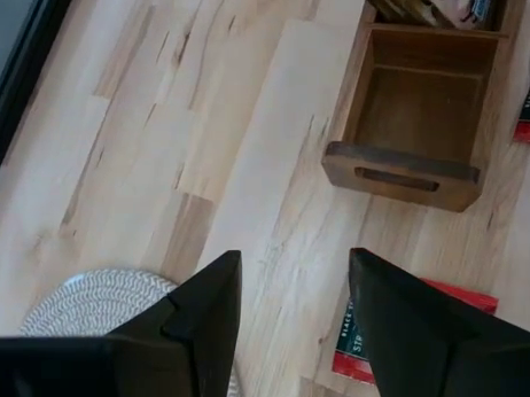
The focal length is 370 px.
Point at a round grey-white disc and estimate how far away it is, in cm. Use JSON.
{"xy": [102, 296], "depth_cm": 26.9}
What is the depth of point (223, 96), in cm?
28.2
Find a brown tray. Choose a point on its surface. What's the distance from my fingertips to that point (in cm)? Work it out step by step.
Where the fingertips would meet: pixel (298, 268), depth ~ 11.0 cm
Brown tray: pixel (380, 154), depth ~ 17.2 cm
Ahead = object depth - fingertip depth = 17.2 - 11.0 = 6.2 cm
Right of the fingertips ~ 4.4 cm
Down from the fingertips ~ -4.2 cm
Distance = sqrt(ahead**2 + right**2 + down**2) = sqrt(6.2**2 + 4.4**2 + (-4.2)**2) = 8.7 cm
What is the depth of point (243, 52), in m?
0.285
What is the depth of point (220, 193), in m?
0.266
